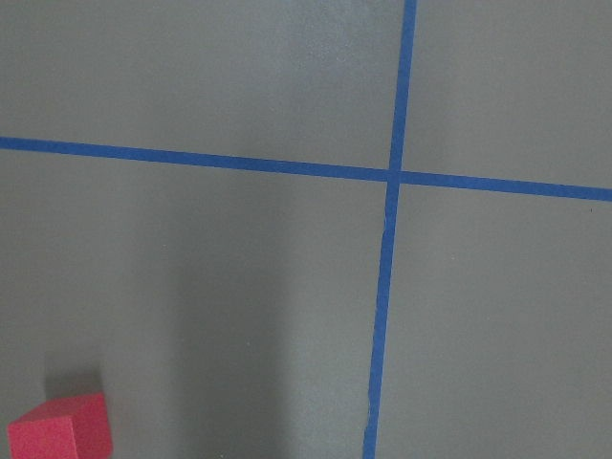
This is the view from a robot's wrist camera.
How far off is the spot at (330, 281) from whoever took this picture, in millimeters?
Roughly 364 mm from the viewpoint.
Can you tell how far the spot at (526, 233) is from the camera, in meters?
Close to 0.361 m.
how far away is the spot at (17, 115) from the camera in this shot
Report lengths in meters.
Somewhere near 0.369 m.
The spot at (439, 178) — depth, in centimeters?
Estimated at 36.2 cm.
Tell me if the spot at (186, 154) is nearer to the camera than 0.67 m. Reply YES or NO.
YES.
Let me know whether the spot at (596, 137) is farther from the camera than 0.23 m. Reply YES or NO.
YES.
